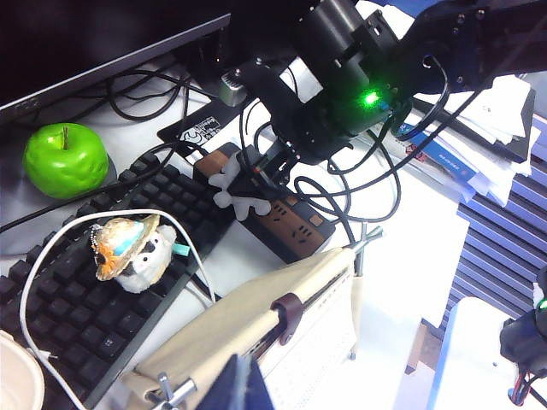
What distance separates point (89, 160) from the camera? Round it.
about 0.41 m
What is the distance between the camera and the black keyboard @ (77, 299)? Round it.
about 0.35 m
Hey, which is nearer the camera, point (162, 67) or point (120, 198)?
point (120, 198)
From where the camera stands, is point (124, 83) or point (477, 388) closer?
point (477, 388)
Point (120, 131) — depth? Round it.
about 0.55 m
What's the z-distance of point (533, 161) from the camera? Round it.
about 0.85 m
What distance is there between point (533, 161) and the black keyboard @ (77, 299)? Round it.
about 0.91 m
